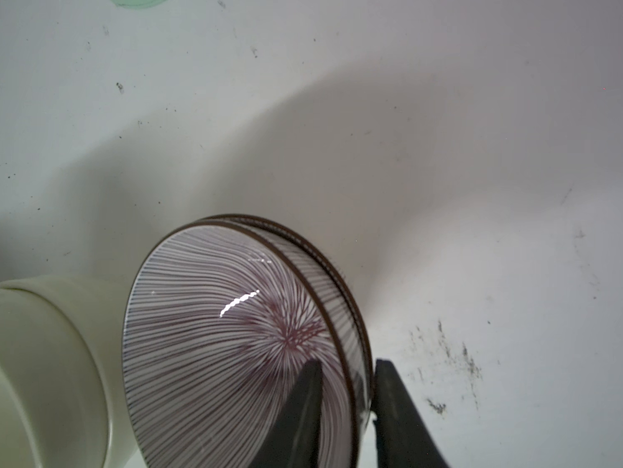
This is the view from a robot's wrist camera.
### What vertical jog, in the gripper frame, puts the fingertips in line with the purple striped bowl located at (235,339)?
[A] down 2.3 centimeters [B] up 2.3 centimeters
A

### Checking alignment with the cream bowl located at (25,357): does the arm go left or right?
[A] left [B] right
A

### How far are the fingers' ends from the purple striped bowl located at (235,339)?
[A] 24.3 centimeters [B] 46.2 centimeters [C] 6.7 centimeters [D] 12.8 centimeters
C

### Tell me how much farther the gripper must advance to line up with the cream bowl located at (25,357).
1.3 centimeters

